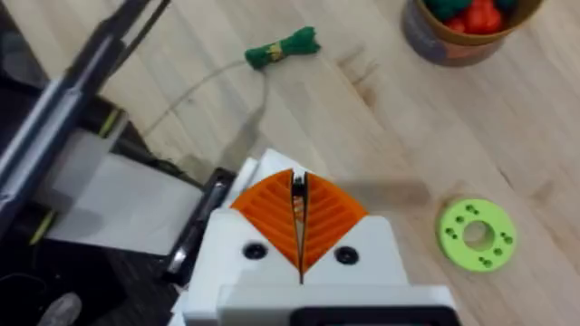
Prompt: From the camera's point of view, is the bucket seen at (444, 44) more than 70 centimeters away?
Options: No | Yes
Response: No

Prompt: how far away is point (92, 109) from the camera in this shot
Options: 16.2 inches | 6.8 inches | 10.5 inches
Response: 6.8 inches

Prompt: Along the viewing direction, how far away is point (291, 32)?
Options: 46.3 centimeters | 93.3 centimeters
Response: 46.3 centimeters

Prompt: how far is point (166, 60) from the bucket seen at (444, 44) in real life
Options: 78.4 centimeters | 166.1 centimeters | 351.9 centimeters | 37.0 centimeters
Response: 37.0 centimeters

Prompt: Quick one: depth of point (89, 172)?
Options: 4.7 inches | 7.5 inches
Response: 7.5 inches

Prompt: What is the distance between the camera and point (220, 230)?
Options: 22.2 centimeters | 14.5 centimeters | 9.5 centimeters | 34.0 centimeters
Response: 14.5 centimeters

